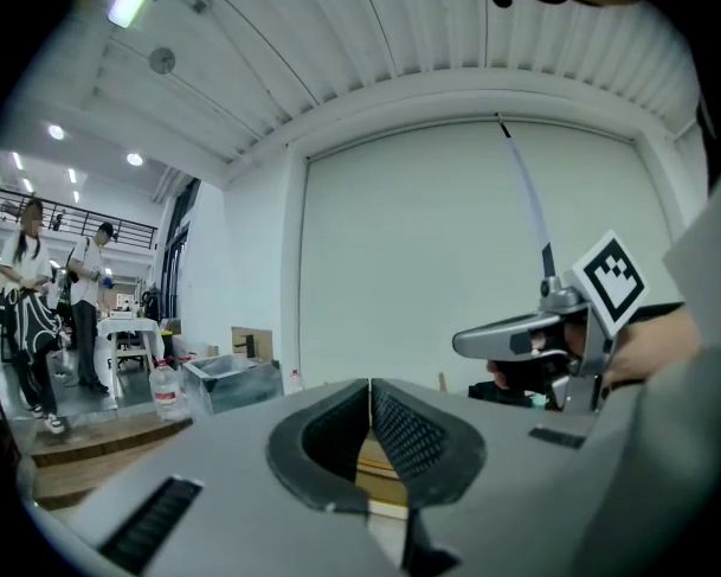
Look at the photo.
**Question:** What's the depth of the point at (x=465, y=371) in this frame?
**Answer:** Approximately 922mm

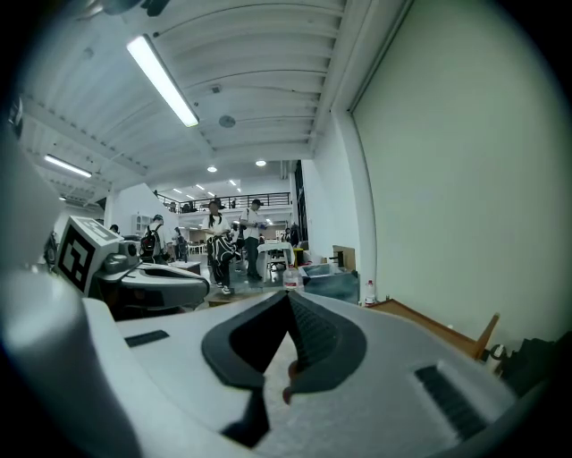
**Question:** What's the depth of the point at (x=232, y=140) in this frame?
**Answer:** Approximately 2131mm

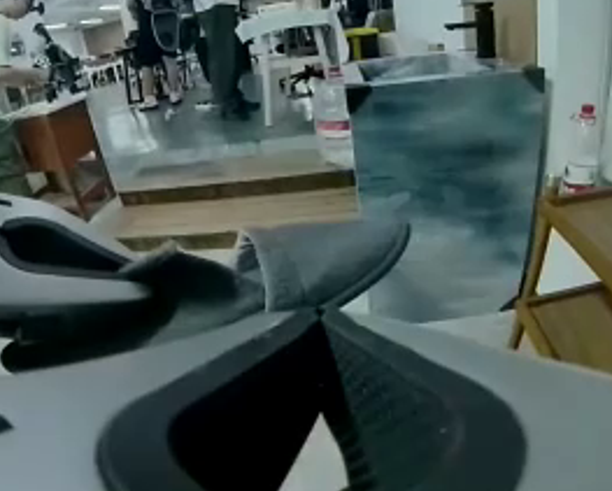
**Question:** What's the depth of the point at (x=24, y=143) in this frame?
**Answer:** Approximately 1873mm

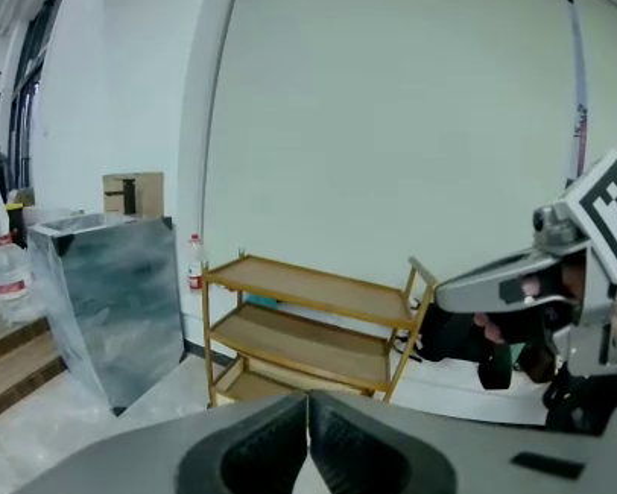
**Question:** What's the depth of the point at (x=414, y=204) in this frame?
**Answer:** Approximately 927mm

